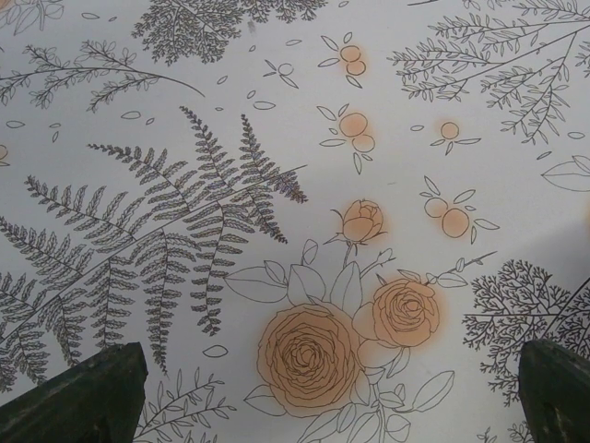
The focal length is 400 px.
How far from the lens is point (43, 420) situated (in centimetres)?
6.7

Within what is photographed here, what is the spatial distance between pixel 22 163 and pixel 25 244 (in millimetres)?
36

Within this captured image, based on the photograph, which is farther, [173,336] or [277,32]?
[277,32]

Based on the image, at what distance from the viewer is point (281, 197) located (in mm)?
169

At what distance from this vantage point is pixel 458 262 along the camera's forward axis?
15.8 cm

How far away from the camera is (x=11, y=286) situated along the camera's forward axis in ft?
0.544

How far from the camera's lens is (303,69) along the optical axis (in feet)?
0.604

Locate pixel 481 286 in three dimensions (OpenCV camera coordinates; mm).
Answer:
(75, 26, 155)

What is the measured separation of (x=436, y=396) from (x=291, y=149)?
11.5 centimetres

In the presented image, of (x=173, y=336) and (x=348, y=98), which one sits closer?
(x=173, y=336)

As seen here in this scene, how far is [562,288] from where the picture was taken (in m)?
0.153

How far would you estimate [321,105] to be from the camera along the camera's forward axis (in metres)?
0.179

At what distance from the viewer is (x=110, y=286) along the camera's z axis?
16.4cm

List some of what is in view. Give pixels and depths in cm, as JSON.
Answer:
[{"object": "flowered cloth", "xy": [207, 92], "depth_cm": 18.4}]

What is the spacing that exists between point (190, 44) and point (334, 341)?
149 millimetres

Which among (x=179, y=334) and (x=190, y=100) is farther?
(x=190, y=100)

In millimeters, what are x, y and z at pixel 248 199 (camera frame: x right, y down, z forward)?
(-19, -9, 170)

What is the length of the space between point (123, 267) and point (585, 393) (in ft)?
0.513
